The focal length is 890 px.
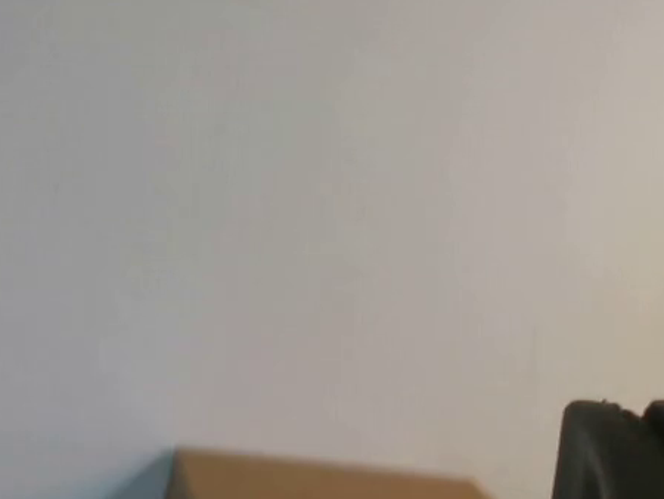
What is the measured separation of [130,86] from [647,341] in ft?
1.433

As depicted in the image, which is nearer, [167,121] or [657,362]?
[167,121]

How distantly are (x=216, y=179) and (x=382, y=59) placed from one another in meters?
0.128

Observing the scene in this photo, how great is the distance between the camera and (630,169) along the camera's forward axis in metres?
0.655

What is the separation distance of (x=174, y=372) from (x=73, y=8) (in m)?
0.220

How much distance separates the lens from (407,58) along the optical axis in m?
0.565

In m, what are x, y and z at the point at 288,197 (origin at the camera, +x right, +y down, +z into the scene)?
(-0.027, -0.032, 0.551)

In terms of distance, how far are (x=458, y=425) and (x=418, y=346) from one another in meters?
0.074

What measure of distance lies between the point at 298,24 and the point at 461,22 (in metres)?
0.110

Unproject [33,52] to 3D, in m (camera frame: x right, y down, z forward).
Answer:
(-0.159, -0.105, 0.476)

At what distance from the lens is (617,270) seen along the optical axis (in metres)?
0.671

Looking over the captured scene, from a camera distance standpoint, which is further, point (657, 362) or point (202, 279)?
point (657, 362)

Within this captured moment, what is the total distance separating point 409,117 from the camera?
0.574m

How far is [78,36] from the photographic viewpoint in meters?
0.483

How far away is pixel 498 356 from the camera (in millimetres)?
645

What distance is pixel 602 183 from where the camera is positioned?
2.126 ft

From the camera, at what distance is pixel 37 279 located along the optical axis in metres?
0.500

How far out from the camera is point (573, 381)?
0.679m

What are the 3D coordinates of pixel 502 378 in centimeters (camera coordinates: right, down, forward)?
(12.3, 9.4, 65.1)

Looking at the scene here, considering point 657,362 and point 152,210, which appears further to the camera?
point 657,362

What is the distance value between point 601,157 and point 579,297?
0.102 metres
